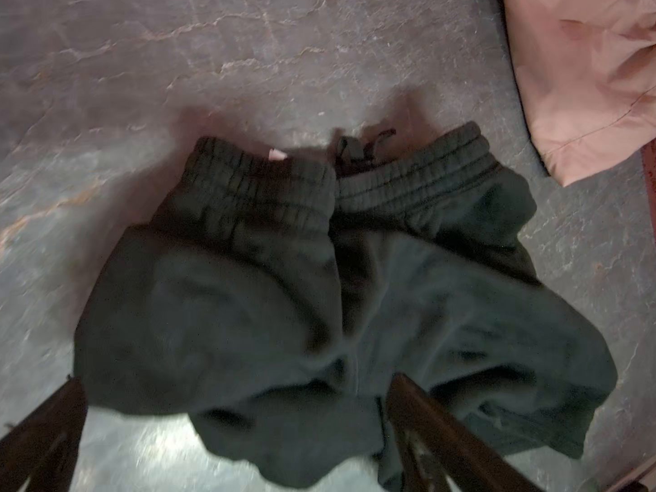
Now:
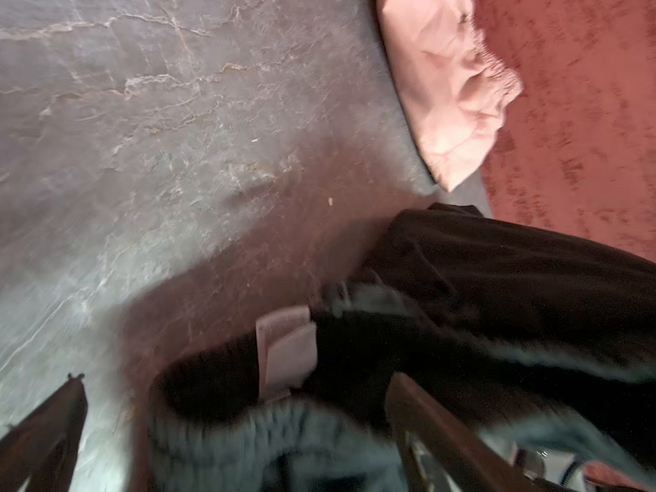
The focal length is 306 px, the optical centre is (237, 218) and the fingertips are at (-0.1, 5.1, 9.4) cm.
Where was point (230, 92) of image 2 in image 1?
[305, 72]
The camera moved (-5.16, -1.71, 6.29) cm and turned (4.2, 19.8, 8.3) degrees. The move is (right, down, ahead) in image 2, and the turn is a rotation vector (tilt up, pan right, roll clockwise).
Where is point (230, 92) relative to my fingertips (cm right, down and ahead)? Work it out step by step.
Same point in image 1: (305, 72)
Lens distortion: small
Corrected for the turn = (305, 72) rotated by (-4.2, -19.8, -8.3) degrees = (178, 99)
Shift in x = 178 − 230 = -52 px
Pixels from centre = 178 − 237 = -59 px
Depth = (focal length × move right − pixels from centre × move ahead) / shift = (306 × (-5.16) − (-59) × 6.29) / (-52) = (-1578.96 − (-371.11)) / (-52) = -1207.85 / (-52) = 23.2 cm
Right of the camera ≈ -0.5 cm
Down from the camera ≈ -9.0 cm
Offset = (right, down, depth) − fingertips = (-0.5, -9.0, 23.2) − (-0.1, 5.1, 9.4) = (-0.4, -14.1, 13.8) cm
Between the fingers? no
